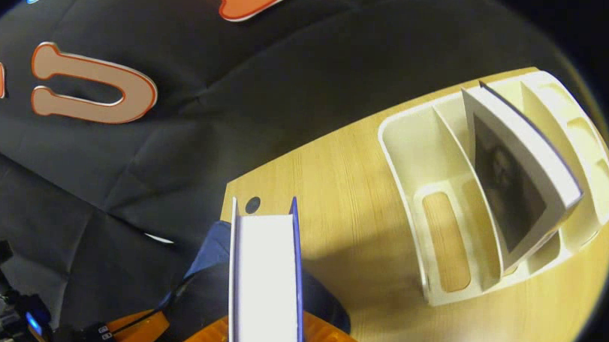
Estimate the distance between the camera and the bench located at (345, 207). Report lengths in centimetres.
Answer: Around 50.0 cm.
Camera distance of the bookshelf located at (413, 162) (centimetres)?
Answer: Roughly 35.3 cm.
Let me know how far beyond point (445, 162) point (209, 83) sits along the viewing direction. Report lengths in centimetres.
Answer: 7.8 cm more distance.
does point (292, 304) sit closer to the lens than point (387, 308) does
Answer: Yes.
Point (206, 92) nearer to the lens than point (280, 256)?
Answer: No.
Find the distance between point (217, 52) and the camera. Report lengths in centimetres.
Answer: Approximately 36.2 cm.
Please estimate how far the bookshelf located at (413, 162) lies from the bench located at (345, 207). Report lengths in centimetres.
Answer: ~20.0 cm
